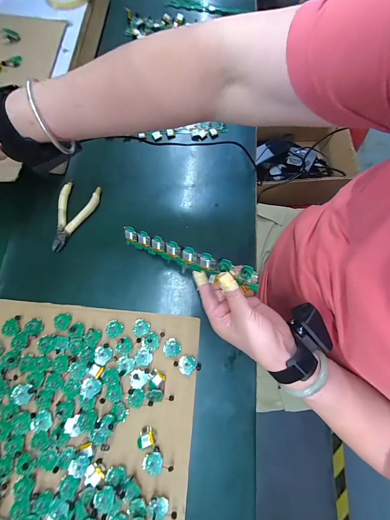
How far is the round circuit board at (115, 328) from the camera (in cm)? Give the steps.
Edge pixels: (114, 319), (114, 338)
True size: about 2.7 cm
Size in the image = 338 - 319 = 19 px
Focal length: about 240 px
Distance from the camera = focal length * true size / size in the image = 240 * 2.7 / 19 = 34.1 cm
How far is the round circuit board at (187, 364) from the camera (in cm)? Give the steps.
Edge pixels: (187, 355), (187, 375)
True size: about 2.9 cm
Size in the image = 375 - 355 = 20 px
Distance from the camera = focal length * true size / size in the image = 240 * 2.9 / 20 = 34.8 cm
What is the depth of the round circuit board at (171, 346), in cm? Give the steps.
Edge pixels: (171, 338), (171, 357)
True size: about 2.8 cm
Size in the image = 357 - 338 = 19 px
Distance from the camera = focal length * true size / size in the image = 240 * 2.8 / 19 = 35.4 cm
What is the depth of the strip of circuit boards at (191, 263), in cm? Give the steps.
Edge pixels: (125, 239), (258, 284)
True size: about 19.9 cm
Size in the image = sqrt((258 - 125)^2 + (284 - 239)^2) = 140 px
Distance from the camera = focal length * true size / size in the image = 240 * 19.9 / 140 = 34.1 cm
